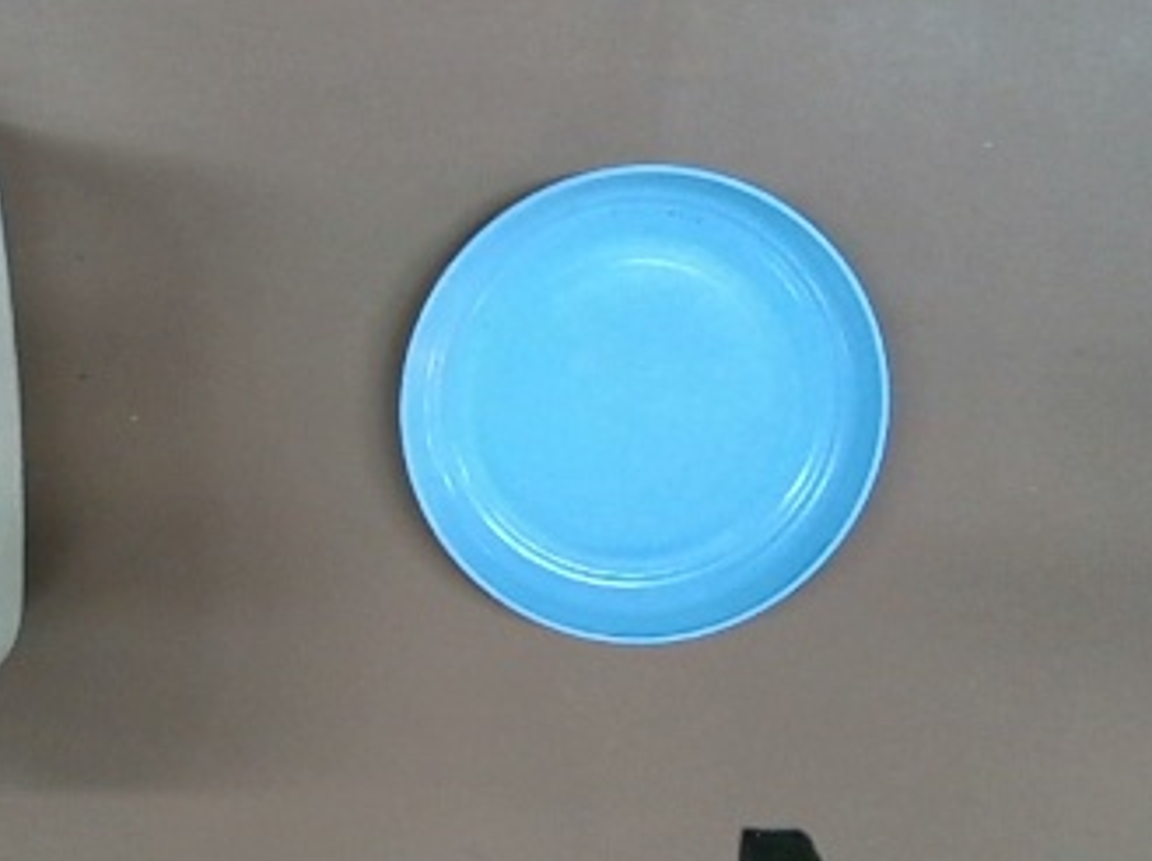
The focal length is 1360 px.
Give me the width of the blue plate, please. Tell me briefly.
Answer:
The real width of the blue plate is roughly 7.8 inches.
